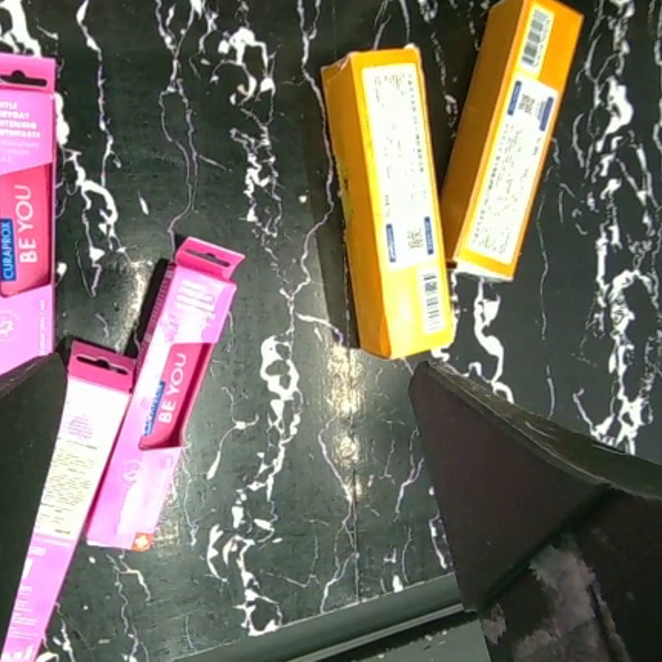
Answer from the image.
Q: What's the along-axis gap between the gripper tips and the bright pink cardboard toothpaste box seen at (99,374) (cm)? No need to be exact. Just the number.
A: 10
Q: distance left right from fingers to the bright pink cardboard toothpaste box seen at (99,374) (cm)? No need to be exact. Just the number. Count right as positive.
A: -8
